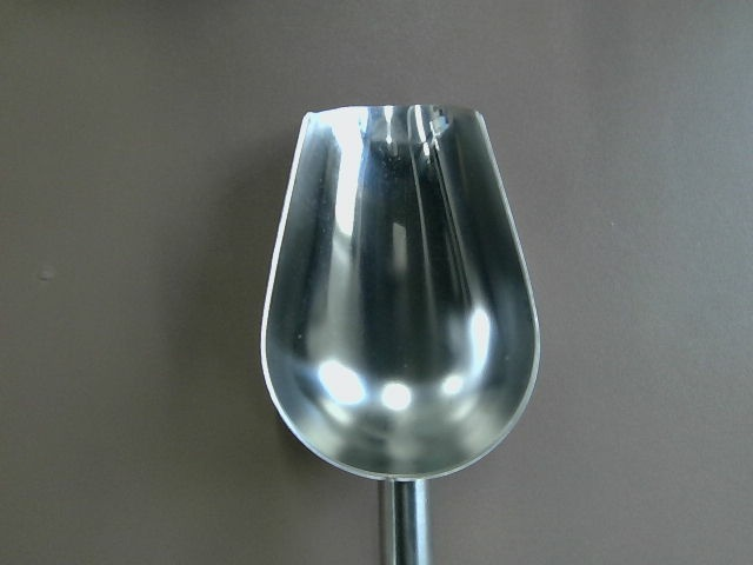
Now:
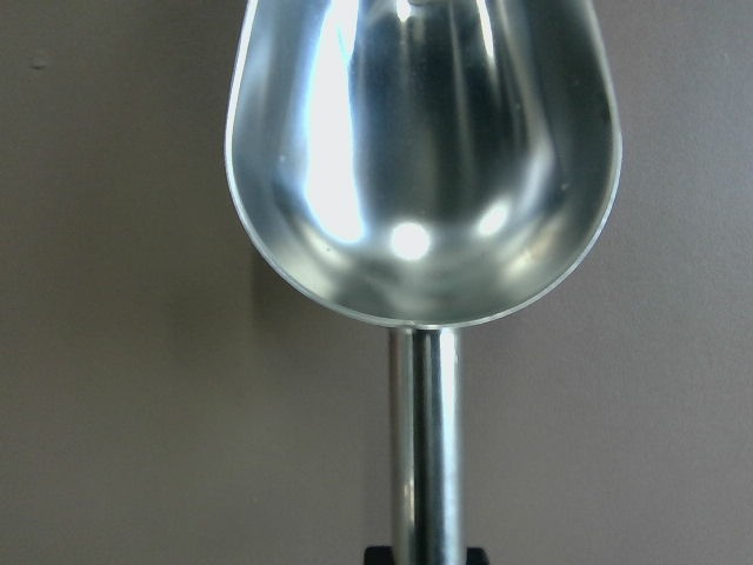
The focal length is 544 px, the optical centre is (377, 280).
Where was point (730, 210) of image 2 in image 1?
[632, 350]
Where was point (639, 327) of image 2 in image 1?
[567, 456]
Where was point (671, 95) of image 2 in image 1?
[571, 261]
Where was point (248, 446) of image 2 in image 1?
out of view
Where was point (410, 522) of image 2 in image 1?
out of view
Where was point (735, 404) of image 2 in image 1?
[658, 516]
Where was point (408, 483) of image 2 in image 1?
out of view
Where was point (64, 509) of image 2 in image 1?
out of view
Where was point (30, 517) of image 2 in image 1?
out of view
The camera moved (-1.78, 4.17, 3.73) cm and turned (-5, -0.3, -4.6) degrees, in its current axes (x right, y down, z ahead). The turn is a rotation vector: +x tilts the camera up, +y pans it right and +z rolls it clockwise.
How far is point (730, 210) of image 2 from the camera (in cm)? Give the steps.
Same point in image 1: (632, 350)
Lens distortion: small
Without the rotation = (632, 350) rotated by (5, 0.3, 4.6) degrees = (629, 322)
Shift in y = 322 − 210 = 112 px
Pixels from centre = 322 − 280 = 42 px
Depth = (focal length × move down − pixels from centre × move ahead) / shift = (544 × 4.17 − 42 × 3.73) / 112 = (2268.48 − 156.66) / 112 = 2111.82 / 112 = 18.9 cm
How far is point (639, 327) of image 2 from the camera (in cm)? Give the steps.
Same point in image 1: (567, 456)
Lens distortion: small
Without the rotation = (567, 456) rotated by (5, 0.3, 4.6) degrees = (553, 419)
Shift in y = 419 − 327 = 92 px
Pixels from centre = 419 − 280 = 139 px
Depth = (focal length × move down − pixels from centre × move ahead) / shift = (544 × 4.17 − 139 × 3.73) / 92 = (2268.48 − 518.47) / 92 = 1750.01 / 92 = 19.0 cm
